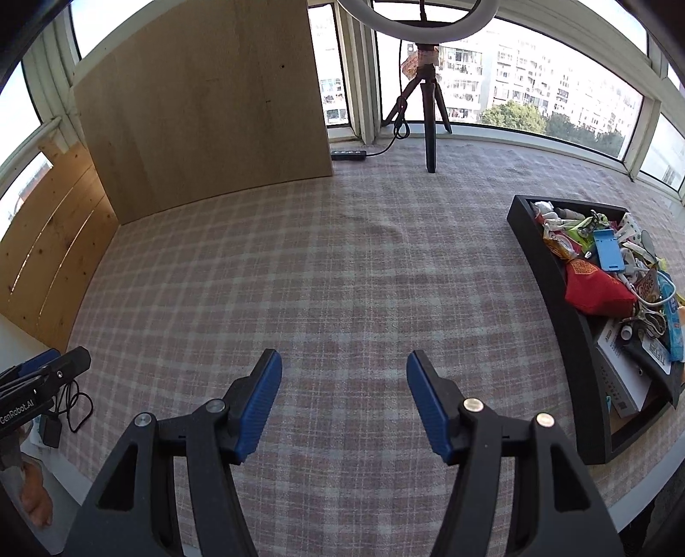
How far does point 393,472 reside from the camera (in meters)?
0.183

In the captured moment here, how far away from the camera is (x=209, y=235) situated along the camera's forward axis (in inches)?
14.93

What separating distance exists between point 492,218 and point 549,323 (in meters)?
0.171

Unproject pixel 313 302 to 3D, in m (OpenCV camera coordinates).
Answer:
(-0.033, 0.019, 0.288)

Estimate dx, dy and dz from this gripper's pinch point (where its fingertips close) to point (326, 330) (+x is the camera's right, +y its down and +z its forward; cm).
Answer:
(-1.9, 0.9, 14.0)

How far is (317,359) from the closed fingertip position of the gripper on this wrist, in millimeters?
132

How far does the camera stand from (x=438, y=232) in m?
0.324

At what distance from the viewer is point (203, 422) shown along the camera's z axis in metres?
0.065

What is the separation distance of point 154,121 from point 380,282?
0.481 m

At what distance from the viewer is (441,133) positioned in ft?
1.499

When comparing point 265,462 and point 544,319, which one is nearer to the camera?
point 265,462

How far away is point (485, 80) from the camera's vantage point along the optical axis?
37.0 centimetres

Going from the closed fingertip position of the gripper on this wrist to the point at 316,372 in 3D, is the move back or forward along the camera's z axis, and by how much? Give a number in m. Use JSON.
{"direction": "forward", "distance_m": 0.116}

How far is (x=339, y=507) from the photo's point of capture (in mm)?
171

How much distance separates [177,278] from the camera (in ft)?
1.109

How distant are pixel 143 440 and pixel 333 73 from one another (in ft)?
1.927

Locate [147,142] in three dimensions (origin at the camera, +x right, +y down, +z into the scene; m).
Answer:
(-0.372, -0.271, 0.341)

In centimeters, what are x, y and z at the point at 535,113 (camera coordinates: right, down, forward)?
(45.8, -41.0, 39.7)

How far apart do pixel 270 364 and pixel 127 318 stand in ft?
1.235

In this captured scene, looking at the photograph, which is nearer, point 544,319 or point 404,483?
point 404,483

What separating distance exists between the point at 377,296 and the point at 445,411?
0.214 metres

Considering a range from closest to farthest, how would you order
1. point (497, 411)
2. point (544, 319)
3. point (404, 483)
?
point (404, 483) < point (497, 411) < point (544, 319)

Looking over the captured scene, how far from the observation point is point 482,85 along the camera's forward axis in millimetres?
381

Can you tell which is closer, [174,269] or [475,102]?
[174,269]

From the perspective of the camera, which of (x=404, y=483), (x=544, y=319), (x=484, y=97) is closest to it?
(x=404, y=483)

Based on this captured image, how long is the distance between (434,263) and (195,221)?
39.7cm

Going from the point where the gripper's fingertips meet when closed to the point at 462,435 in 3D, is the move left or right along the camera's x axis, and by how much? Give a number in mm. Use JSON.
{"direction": "right", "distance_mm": 35}
